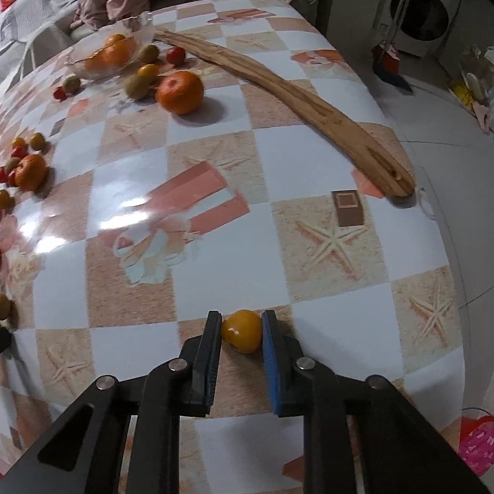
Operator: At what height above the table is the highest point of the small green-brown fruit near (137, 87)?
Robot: 0.9 inches
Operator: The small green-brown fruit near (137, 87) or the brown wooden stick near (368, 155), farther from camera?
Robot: the small green-brown fruit
